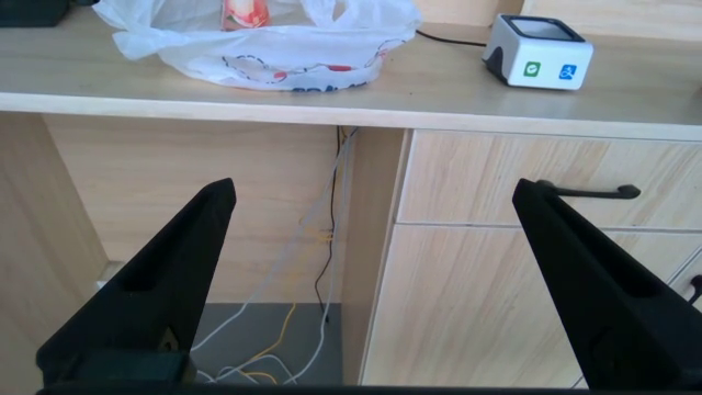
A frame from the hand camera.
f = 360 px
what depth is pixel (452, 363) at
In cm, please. 67.7 cm
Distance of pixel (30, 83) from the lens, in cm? 35.3 cm
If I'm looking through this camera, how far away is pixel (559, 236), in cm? 10.2 cm
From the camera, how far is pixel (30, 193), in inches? 31.8 in
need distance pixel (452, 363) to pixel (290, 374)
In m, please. 0.613 m
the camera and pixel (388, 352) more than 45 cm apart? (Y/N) Y
